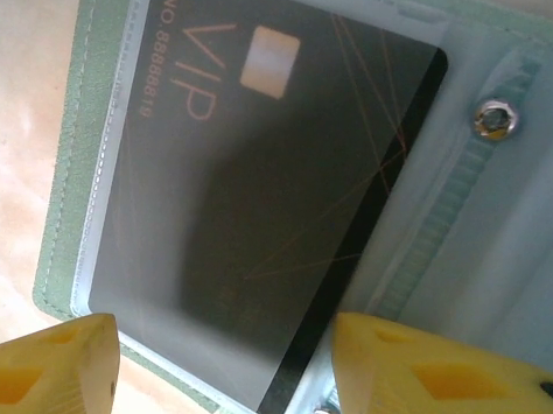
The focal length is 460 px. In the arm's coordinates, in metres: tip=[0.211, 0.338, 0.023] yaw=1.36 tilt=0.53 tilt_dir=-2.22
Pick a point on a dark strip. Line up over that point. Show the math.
Dark strip: at (322, 308)
Where the gripper would land: (247, 310)
Error right in the image ≈ 0.016 m
Error up in the image ≈ 0.005 m
Image right, in the arm's axes = (cos(yaw), sin(yaw)) = (cos(1.36), sin(1.36)) = (0.209, 0.978)
Image up, in the arm's axes = (-sin(yaw), cos(yaw)) = (-0.978, 0.209)
Move = error right · image right + error up · image up = 0.016 · (0.209, 0.978) + 0.005 · (-0.978, 0.209) = (-0.002, 0.017) m
New position = tip + move = (0.211, 0.338) + (-0.002, 0.017) = (0.209, 0.355) m
Distance to move = √((-0.002)² + 0.017²) = 0.017 m
Already lined up (within 0.02 m)? 0.017 < 0.02, so yes
